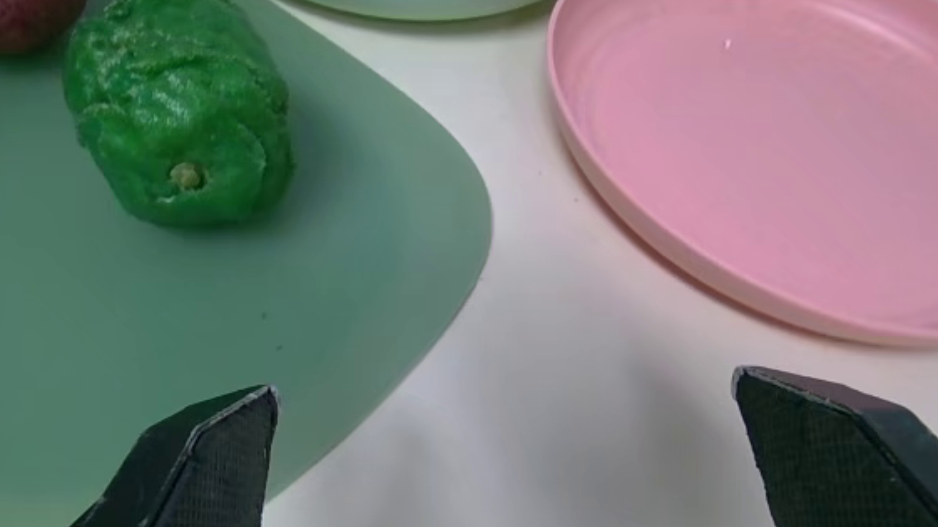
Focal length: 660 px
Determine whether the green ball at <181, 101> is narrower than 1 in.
no

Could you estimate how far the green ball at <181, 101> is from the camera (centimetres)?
15.4 cm

